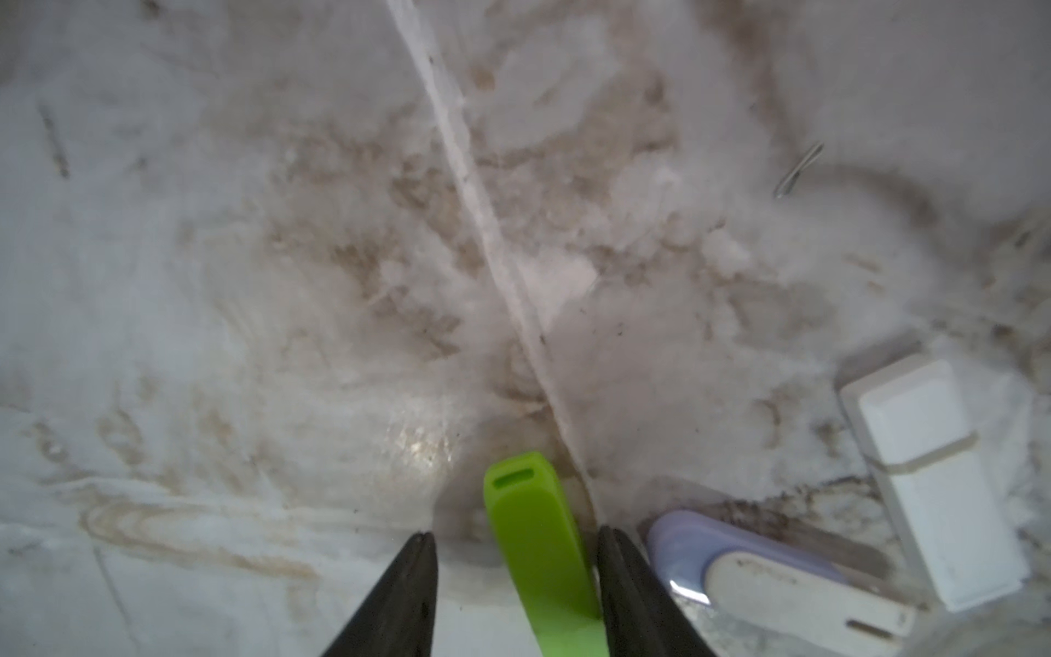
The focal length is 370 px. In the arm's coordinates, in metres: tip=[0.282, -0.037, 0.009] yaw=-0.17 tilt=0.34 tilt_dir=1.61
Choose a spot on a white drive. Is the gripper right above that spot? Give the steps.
White drive: pixel (931, 472)
Where the gripper would land: (520, 549)
Error right in the picture ≈ 0.086 m
Error up in the picture ≈ 0.028 m
Picture right, in the arm's axes = (cos(yaw), sin(yaw)) = (cos(-0.17), sin(-0.17)) = (0.986, -0.169)
Picture up, in the arm's axes = (-sin(yaw), cos(yaw)) = (0.169, 0.986)
Move = error right × picture right + error up × picture up = 0.086 × (0.986, -0.169) + 0.028 × (0.169, 0.986) = (0.090, 0.013) m
New position = tip + move = (0.282, -0.037) + (0.090, 0.013) = (0.372, -0.024) m
Length of the move = √(0.090² + 0.013²) = 0.091 m
Lined up (within 0.02 m)? 0.091 ≥ 0.02, so no
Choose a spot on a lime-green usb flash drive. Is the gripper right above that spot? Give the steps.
Lime-green usb flash drive: pixel (532, 529)
Where the gripper would land: (520, 549)
Error right in the picture ≈ 0.003 m
Error up in the picture ≈ 0.011 m
Picture right, in the arm's axes = (cos(yaw), sin(yaw)) = (cos(-0.17), sin(-0.17)) = (0.986, -0.169)
Picture up, in the arm's axes = (-sin(yaw), cos(yaw)) = (0.169, 0.986)
Move = error right × picture right + error up × picture up = 0.003 × (0.986, -0.169) + 0.011 × (0.169, 0.986) = (0.005, 0.010) m
New position = tip + move = (0.282, -0.037) + (0.005, 0.010) = (0.287, -0.027) m
Length of the move = √(0.005² + 0.010²) = 0.011 m
Lined up (within 0.02 m)? 0.011 < 0.02, so yes
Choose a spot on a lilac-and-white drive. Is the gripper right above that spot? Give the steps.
Lilac-and-white drive: pixel (767, 573)
Where the gripper would land: (520, 549)
Error right in the picture ≈ 0.055 m
Error up in the picture ≈ 0.004 m
Picture right, in the arm's axes = (cos(yaw), sin(yaw)) = (cos(-0.17), sin(-0.17)) = (0.986, -0.169)
Picture up, in the arm's axes = (-sin(yaw), cos(yaw)) = (0.169, 0.986)
Move = error right × picture right + error up × picture up = 0.055 × (0.986, -0.169) + 0.004 × (0.169, 0.986) = (0.055, -0.005) m
New position = tip + move = (0.282, -0.037) + (0.055, -0.005) = (0.337, -0.042) m
Length of the move = √(0.055² + (-0.005)²) = 0.055 m
Lined up (within 0.02 m)? 0.055 ≥ 0.02, so no
